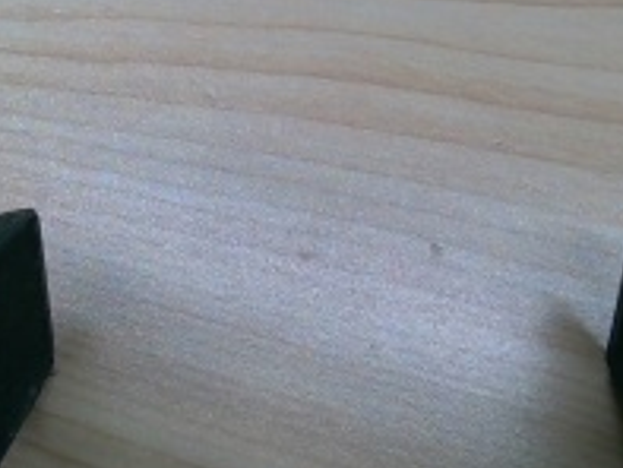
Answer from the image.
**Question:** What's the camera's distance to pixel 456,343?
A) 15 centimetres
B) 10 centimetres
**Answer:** B)

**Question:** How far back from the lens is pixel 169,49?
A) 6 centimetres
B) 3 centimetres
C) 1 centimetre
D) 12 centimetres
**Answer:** D)

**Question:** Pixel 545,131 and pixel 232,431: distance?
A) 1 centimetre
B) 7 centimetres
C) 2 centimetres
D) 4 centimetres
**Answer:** B)

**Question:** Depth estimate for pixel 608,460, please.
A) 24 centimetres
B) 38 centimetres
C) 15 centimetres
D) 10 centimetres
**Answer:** D)

